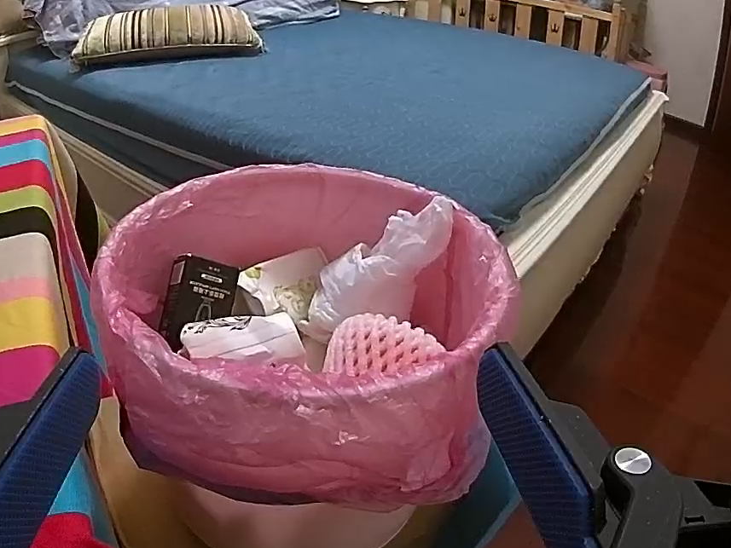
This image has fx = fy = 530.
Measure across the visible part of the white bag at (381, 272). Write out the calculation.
Actual size ≈ 6.0 cm
Edges: (360, 244), (410, 310)
Size in the image = √((410 - 360)² + (310 - 244)²) = 83 px
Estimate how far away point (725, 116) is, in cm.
253.6
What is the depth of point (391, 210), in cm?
38.0
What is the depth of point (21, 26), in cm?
186.8
